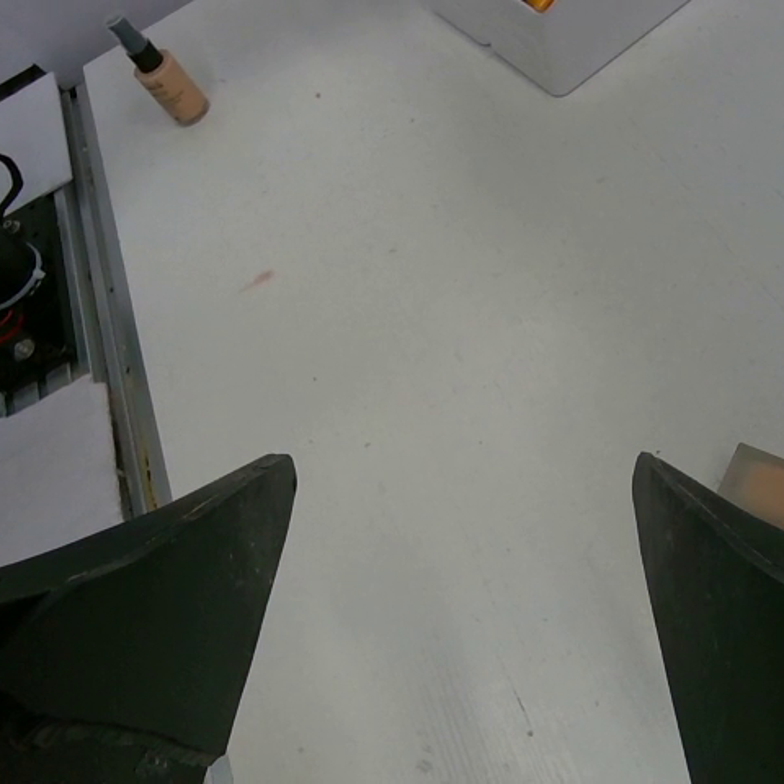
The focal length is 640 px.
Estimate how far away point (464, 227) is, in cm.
44.2
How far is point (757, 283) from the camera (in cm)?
36.8
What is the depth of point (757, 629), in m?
0.08
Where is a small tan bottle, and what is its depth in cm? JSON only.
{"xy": [159, 72], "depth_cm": 53.6}
